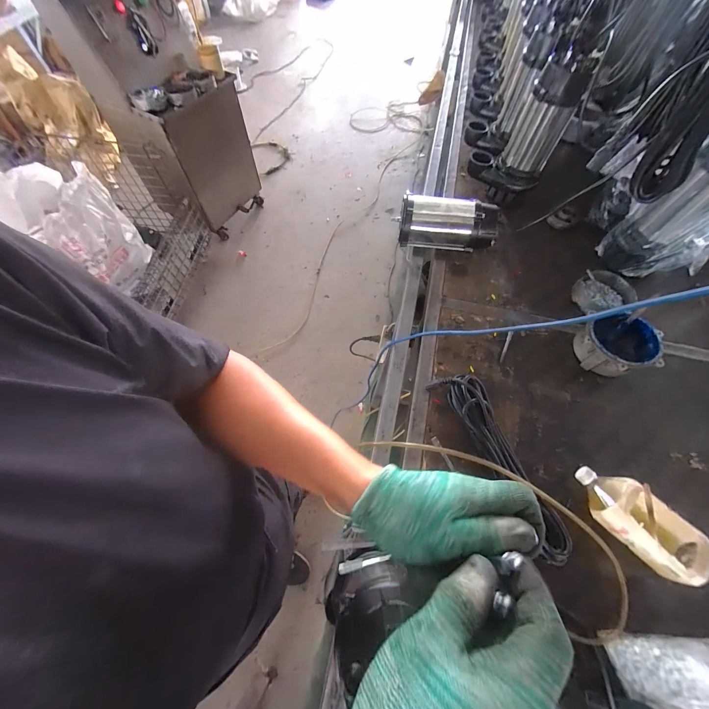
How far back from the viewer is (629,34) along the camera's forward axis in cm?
77.9

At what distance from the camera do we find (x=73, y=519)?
15.7 cm

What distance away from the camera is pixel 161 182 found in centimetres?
157.8

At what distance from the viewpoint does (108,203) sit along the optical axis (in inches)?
43.27

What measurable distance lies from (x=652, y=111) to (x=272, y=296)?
5.526 feet

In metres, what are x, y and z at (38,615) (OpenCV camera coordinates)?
(-0.145, 0.120, 0.138)

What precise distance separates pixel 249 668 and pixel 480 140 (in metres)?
1.987

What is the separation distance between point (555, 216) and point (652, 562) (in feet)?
2.955

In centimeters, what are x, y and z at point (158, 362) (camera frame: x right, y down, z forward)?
(-16.3, 0.7, 25.2)

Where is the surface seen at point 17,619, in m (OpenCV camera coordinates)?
(-0.147, 0.116, 0.132)

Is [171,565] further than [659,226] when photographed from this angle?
No

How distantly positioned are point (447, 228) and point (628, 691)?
0.956 m

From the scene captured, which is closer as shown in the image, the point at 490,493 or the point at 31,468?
the point at 31,468

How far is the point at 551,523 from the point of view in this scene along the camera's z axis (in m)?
0.533

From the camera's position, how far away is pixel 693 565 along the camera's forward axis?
49.8cm

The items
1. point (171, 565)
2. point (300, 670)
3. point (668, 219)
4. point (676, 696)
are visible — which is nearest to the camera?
point (171, 565)

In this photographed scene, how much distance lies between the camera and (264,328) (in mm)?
1771

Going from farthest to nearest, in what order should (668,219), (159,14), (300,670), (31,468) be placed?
1. (159,14)
2. (300,670)
3. (668,219)
4. (31,468)

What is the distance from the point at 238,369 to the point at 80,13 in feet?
6.381

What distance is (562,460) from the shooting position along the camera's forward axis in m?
0.640

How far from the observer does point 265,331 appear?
5.793ft

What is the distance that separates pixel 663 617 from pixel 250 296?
1.973 m

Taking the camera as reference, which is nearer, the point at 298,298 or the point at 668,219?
the point at 668,219
